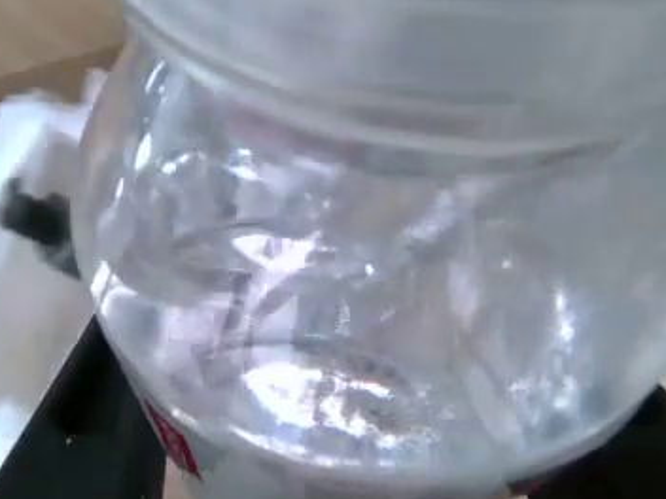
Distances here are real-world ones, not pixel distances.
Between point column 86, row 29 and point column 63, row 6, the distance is 3.2 cm.
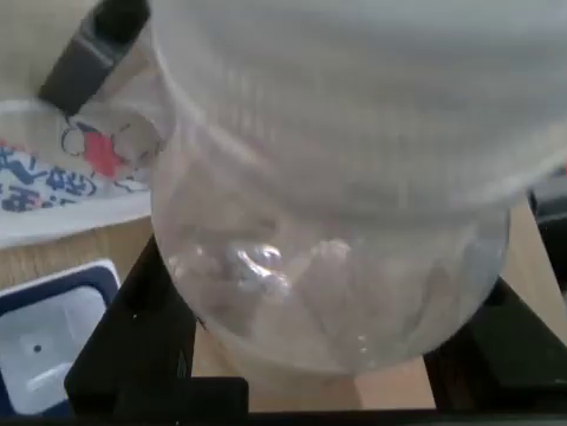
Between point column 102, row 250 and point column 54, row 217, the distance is 10.7 cm.
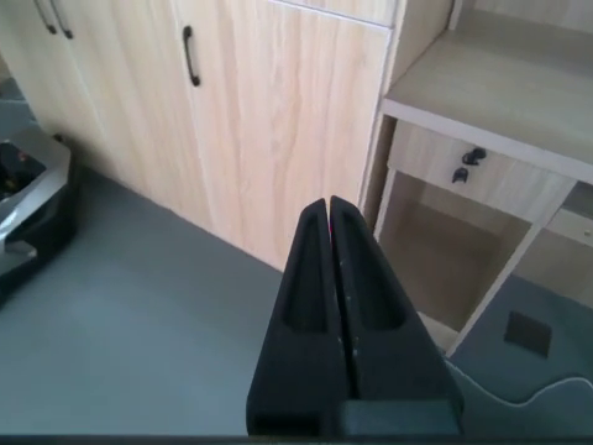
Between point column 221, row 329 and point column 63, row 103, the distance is 77.3 cm.
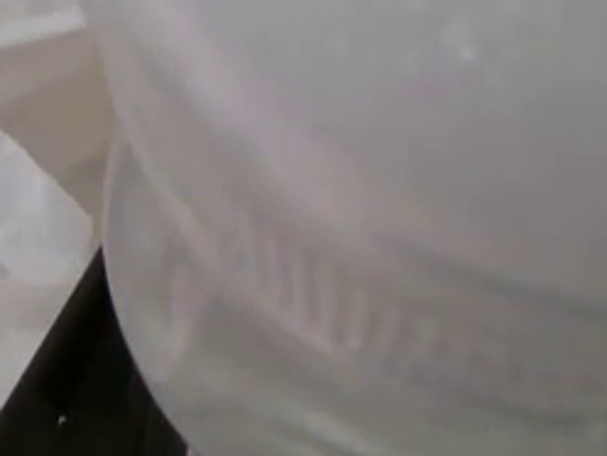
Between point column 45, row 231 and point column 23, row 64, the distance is 4.7 cm.
